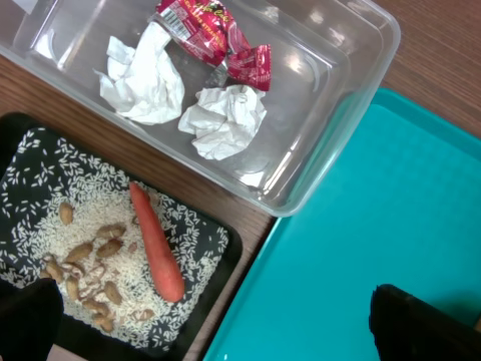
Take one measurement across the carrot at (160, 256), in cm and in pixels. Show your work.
Physical size ~ 12.6 cm
Edges: (136, 184), (175, 301)
Size in the image = sqrt((175 - 136)**2 + (301 - 184)**2) = 123 px
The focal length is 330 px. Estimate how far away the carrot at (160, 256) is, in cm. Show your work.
Depth = focal length * physical size / size in the image = 330 * 12.6 / 123 = 33.8 cm
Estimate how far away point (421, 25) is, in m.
0.361
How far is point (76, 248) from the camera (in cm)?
34.8
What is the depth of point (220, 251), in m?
0.359
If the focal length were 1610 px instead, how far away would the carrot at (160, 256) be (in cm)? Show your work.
Depth = focal length * physical size / size in the image = 1610 * 12.6 / 123 = 164.9 cm
